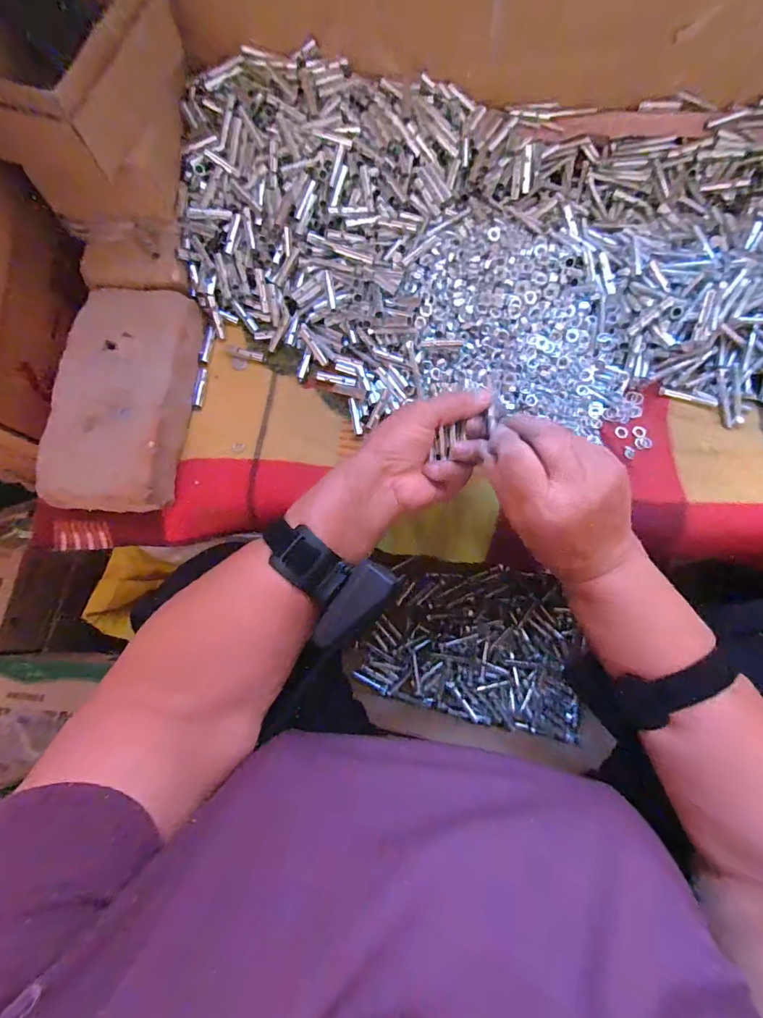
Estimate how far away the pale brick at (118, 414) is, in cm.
44.3
